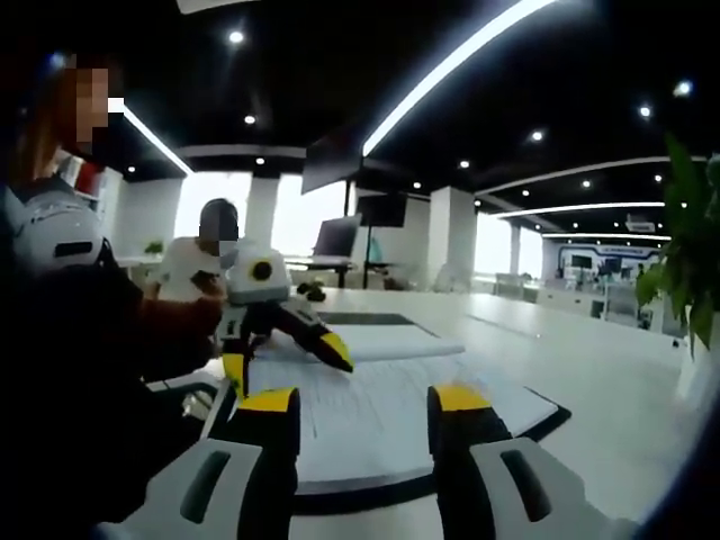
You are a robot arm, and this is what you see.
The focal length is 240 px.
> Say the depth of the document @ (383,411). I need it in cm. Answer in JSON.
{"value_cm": 19}
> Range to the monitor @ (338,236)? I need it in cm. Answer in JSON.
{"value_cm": 123}
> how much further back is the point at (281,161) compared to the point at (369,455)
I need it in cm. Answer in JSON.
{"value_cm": 415}
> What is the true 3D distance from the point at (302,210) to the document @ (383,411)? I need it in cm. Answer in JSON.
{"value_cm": 488}
